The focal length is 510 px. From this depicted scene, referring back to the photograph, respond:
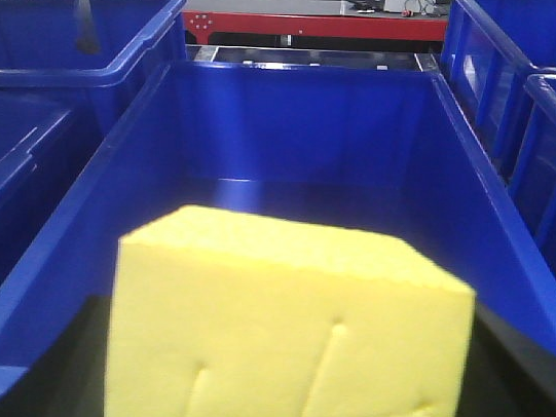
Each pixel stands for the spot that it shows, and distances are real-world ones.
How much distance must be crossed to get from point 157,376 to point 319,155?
635mm

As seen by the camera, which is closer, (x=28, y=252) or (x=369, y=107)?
(x=28, y=252)

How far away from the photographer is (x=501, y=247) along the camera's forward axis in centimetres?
38.9

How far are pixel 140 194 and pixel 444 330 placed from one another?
1.571 ft

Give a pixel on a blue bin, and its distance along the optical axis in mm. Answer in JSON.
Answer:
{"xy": [295, 124], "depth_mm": 679}

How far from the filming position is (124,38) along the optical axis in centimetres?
83.9

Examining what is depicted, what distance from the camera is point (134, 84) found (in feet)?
1.947

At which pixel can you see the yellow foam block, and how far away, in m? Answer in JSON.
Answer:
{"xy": [285, 330], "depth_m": 0.076}

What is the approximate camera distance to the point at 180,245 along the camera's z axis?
2.91 inches

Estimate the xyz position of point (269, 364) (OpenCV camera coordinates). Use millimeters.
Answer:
(-1, 23, 78)

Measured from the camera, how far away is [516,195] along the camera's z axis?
2.010 ft

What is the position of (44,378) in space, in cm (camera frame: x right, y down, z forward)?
(-3.6, 2.6, 8.0)

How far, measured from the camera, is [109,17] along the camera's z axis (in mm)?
827

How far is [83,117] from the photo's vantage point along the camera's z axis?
56.0 centimetres

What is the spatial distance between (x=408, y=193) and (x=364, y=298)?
24.70 inches

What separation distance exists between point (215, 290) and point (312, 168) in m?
0.643

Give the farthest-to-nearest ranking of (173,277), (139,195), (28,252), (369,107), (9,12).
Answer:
(9,12) → (369,107) → (139,195) → (28,252) → (173,277)

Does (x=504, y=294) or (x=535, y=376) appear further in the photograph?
(x=504, y=294)

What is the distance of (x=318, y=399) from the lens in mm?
80
